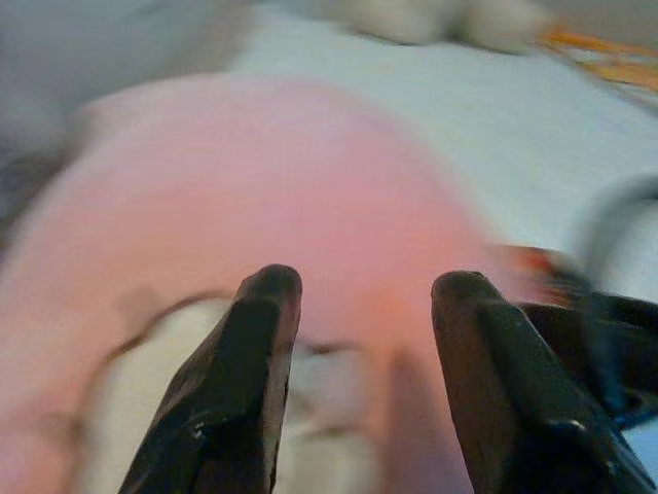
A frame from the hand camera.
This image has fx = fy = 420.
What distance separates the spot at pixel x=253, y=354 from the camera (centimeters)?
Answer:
The spot at pixel x=253, y=354 sits 6.4 centimeters from the camera.
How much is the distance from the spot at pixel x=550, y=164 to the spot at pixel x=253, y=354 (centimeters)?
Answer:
Measured point to point, the spot at pixel x=550, y=164 and the spot at pixel x=253, y=354 are 58.7 centimeters apart.
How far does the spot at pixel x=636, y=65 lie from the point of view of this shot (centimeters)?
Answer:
The depth of the spot at pixel x=636, y=65 is 102.0 centimeters.
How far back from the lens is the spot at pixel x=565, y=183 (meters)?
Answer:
In this image, the depth of the spot at pixel x=565, y=183 is roughly 0.507 meters.
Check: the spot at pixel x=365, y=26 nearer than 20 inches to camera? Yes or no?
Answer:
No
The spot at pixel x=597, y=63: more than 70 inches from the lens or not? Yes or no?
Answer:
No
